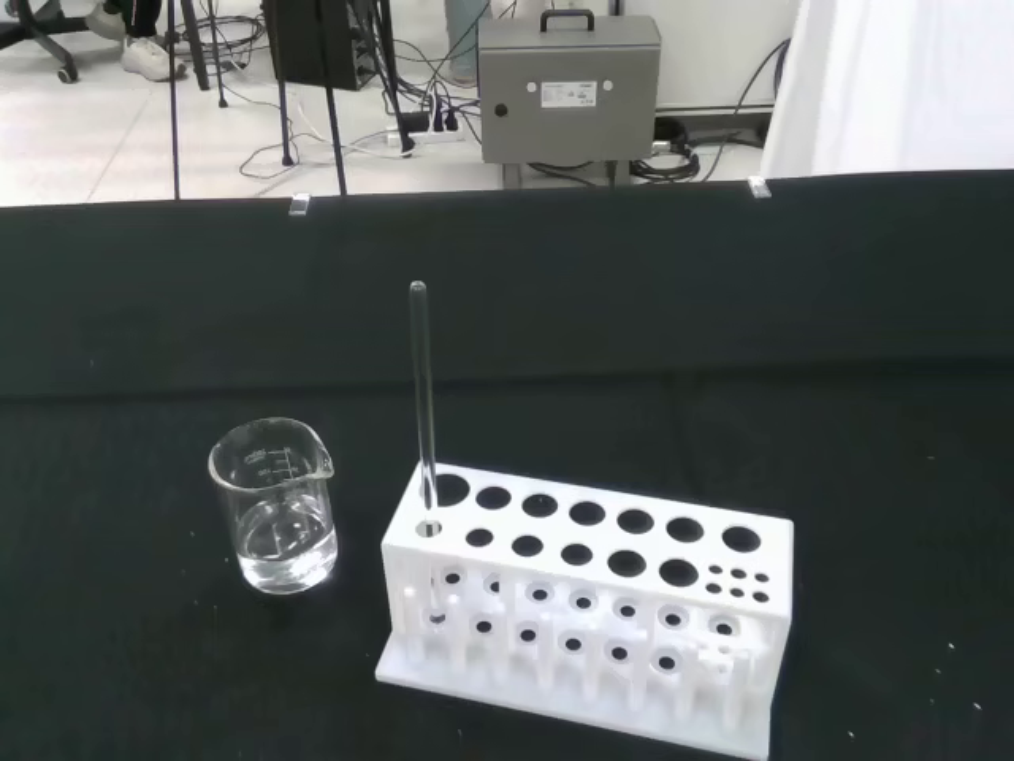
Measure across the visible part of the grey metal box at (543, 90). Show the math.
Physical size ≈ 43.8 cm
Opposite edges: (480, 92), (656, 89)
Size in pixels = √((656 − 480)² + (92 − 89)²) = 176 px
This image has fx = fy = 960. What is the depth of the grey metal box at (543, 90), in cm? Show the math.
Distance = focal length × physical size ÷ size in pixels = 960 × 43.8 ÷ 176 = 238.9 cm
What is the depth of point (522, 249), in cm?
97.0
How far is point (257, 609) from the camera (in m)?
0.627
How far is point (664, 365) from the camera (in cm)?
82.2
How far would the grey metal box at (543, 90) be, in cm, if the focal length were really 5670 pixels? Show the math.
Distance = focal length × physical size ÷ size in pixels = 5670 × 43.8 ÷ 176 = 1411.1 cm
